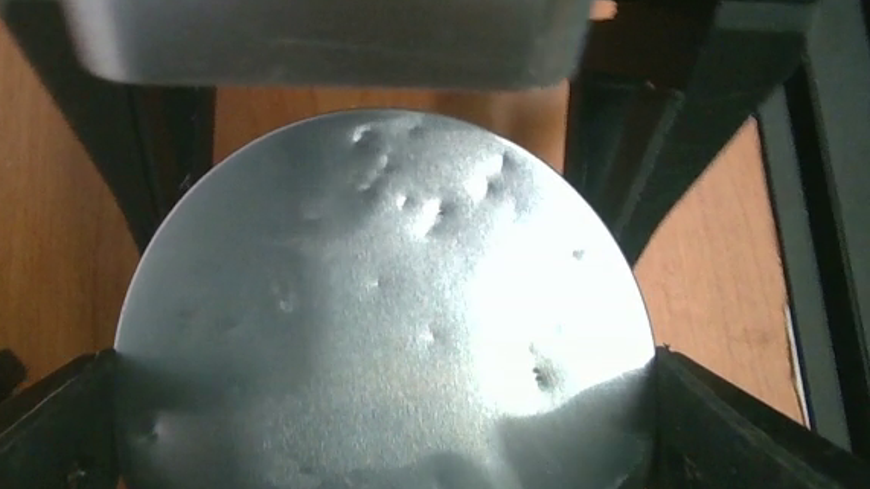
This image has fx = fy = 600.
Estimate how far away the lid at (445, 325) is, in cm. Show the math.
Actual size: about 8.1 cm
Endpoints: (118, 325), (649, 325)
Size in pixels = 649 - 118 = 531 px
Depth = focal length * actual size / size in pixels = 600 * 8.1 / 531 = 9.2 cm
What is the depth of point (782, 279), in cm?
18.0
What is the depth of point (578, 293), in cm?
8.9
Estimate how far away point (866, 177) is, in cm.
18.3
